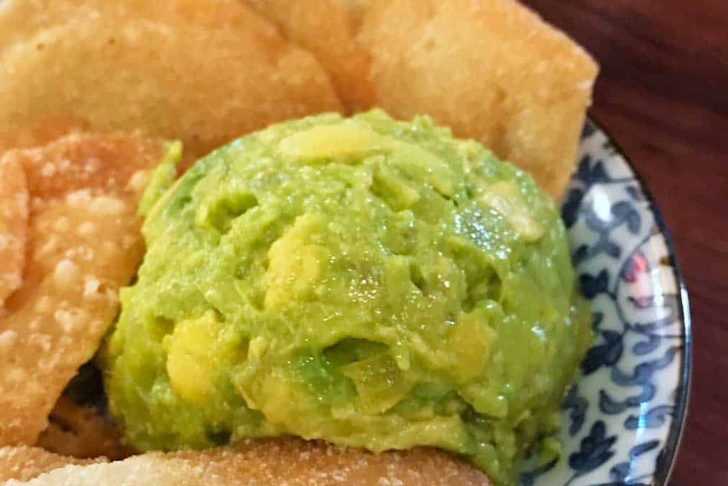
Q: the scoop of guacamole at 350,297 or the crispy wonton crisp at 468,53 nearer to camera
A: That would be the scoop of guacamole.
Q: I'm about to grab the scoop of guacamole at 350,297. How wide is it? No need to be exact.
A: Probably around 7 cm.
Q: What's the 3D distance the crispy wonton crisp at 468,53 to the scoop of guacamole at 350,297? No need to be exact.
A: About 6 cm apart.
